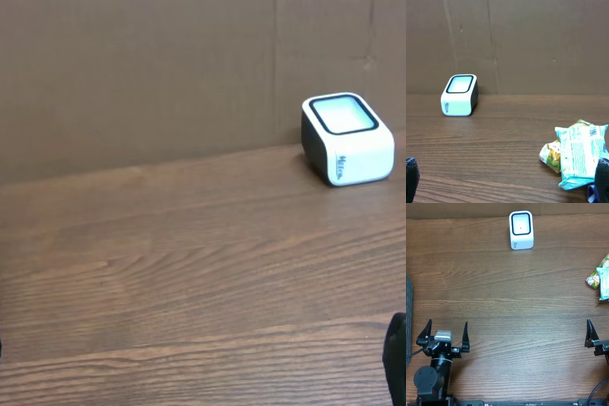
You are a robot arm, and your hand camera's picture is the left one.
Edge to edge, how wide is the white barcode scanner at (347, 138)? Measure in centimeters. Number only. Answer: 11.5
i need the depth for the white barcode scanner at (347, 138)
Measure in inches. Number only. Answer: 18.4
